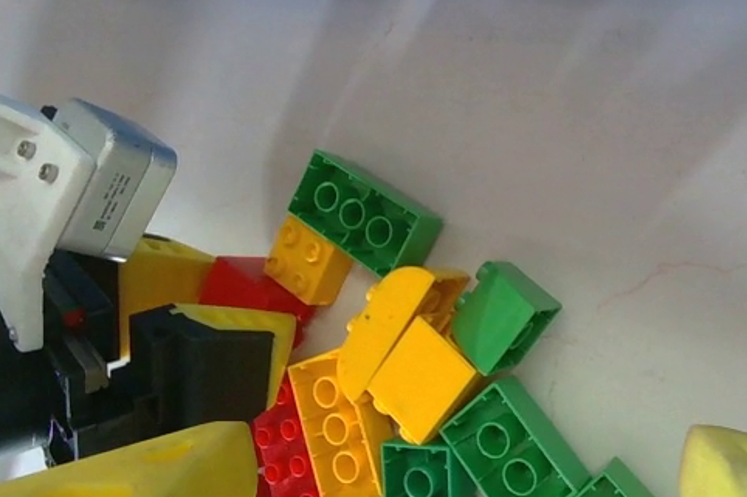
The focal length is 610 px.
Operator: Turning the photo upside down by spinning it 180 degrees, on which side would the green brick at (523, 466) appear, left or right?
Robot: left
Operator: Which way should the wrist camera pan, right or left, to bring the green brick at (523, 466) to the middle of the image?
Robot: right
